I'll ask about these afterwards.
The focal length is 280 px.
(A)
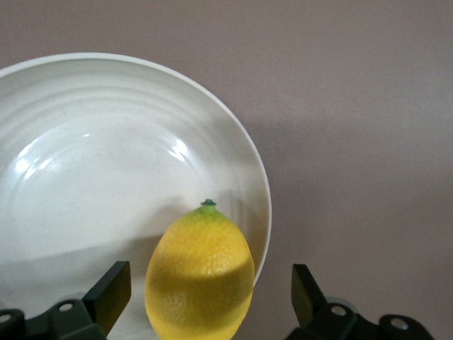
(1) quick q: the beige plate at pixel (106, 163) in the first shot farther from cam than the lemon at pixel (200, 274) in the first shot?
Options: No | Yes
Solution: Yes
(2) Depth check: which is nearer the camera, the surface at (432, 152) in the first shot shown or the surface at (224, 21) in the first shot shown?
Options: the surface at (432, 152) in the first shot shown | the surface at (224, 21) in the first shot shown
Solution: the surface at (224, 21) in the first shot shown
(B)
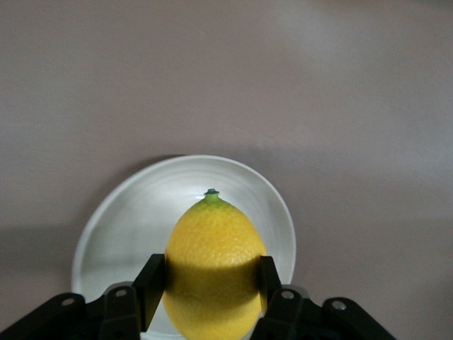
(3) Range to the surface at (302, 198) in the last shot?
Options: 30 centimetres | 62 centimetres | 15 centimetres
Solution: 30 centimetres
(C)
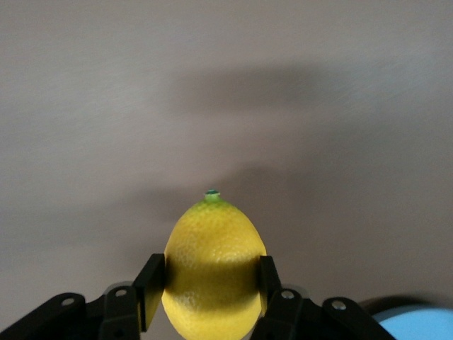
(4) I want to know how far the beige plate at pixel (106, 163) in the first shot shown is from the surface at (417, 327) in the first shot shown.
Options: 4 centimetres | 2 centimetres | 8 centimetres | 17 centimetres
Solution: 17 centimetres
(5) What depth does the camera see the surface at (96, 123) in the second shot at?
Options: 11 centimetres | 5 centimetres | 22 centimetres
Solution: 22 centimetres
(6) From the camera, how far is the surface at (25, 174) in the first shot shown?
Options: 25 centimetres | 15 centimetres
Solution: 15 centimetres
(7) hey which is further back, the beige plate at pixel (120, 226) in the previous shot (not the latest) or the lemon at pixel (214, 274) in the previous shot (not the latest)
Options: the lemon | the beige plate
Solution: the beige plate
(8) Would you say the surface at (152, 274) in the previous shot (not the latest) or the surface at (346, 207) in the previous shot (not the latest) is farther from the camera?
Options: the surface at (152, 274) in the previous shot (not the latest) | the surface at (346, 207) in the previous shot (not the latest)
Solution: the surface at (346, 207) in the previous shot (not the latest)
